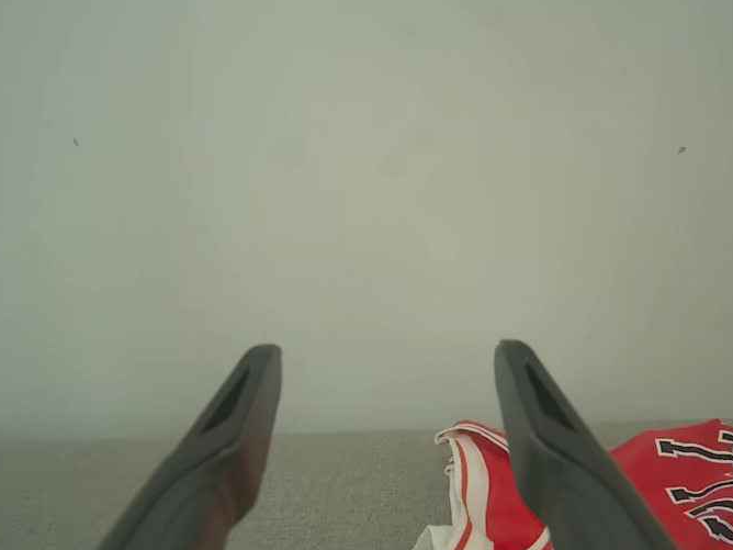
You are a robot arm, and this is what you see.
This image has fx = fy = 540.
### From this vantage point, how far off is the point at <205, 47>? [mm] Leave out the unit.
465

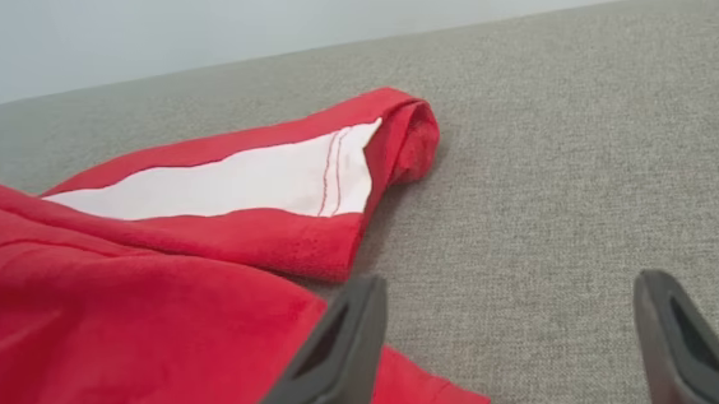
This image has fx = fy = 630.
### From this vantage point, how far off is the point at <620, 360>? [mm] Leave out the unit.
155

